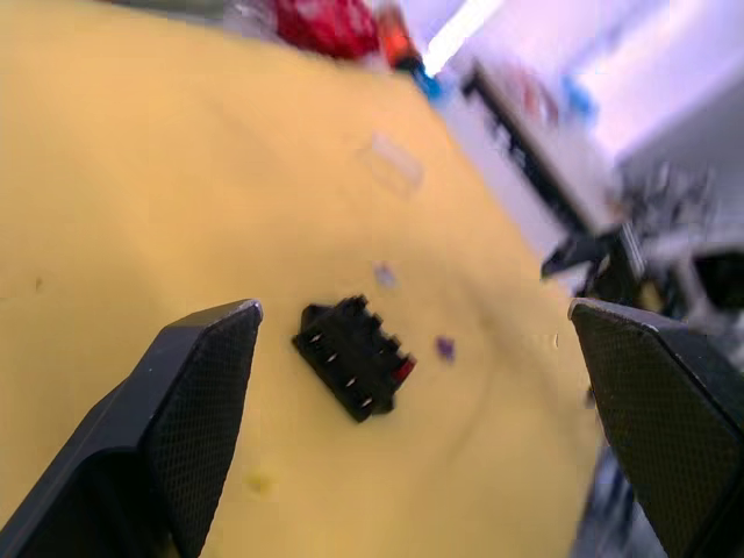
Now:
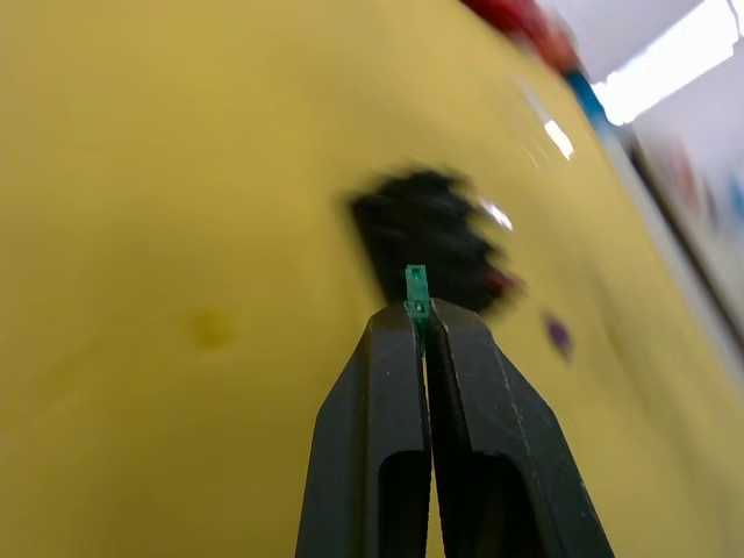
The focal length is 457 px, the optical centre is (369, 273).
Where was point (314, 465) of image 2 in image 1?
on the gripper
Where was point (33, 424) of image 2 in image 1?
out of view
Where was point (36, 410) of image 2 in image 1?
out of view
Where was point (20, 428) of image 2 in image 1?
out of view
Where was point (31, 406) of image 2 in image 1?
out of view
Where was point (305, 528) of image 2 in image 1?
on the gripper
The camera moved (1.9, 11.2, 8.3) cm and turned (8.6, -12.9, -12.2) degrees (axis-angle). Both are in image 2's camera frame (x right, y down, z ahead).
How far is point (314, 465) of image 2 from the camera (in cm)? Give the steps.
In image 1: it moves with the camera, so can't triangulate
Depth by eye ≈ 6.1 cm
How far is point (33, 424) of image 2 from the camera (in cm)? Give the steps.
In image 1: out of view, so can't triangulate
Depth by eye ≈ 9.0 cm
